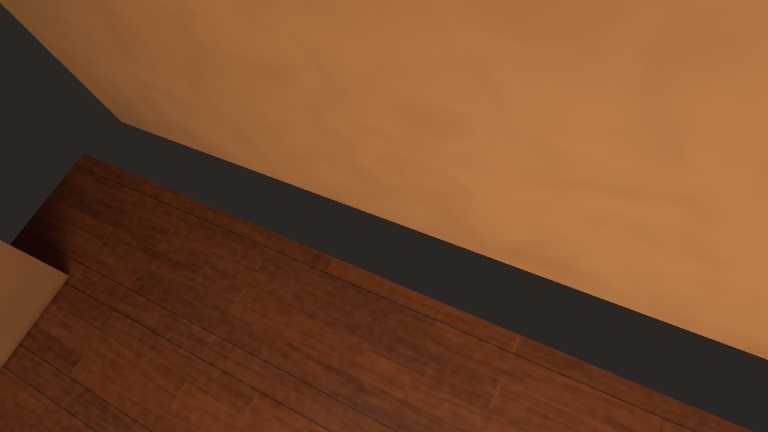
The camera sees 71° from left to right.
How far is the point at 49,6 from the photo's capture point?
251.0 cm

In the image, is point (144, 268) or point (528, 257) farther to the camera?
point (144, 268)

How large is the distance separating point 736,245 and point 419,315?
53.35 inches

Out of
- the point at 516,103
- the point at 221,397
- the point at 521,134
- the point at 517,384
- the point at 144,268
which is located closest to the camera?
the point at 516,103

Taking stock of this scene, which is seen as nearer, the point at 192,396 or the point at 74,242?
the point at 192,396

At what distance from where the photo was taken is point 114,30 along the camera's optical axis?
2402mm

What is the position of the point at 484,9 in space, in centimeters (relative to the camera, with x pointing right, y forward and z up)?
(24.0, 129.6, 49.3)

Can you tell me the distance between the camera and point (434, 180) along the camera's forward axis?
2204 mm

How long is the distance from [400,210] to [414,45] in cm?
121.5

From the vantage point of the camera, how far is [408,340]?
2.54 m

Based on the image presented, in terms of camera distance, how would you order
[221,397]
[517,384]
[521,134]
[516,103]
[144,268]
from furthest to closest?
[144,268] > [221,397] > [517,384] > [521,134] > [516,103]

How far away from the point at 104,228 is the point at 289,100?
68.25 inches

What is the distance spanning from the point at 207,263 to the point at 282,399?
88.5 cm

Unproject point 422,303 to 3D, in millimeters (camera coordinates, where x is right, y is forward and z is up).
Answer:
(185, 2604, -419)

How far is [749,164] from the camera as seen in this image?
1328 mm

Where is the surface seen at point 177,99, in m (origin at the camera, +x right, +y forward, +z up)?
(-1.055, 2.775, 0.595)

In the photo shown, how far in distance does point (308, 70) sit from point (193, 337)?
1.58 meters

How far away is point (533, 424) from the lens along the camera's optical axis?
7.417 ft

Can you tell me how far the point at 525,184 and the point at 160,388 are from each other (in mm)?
2022

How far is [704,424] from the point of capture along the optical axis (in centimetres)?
213.4

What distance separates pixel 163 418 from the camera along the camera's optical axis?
2606 mm

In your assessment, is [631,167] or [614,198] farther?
[614,198]

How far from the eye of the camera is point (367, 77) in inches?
70.20
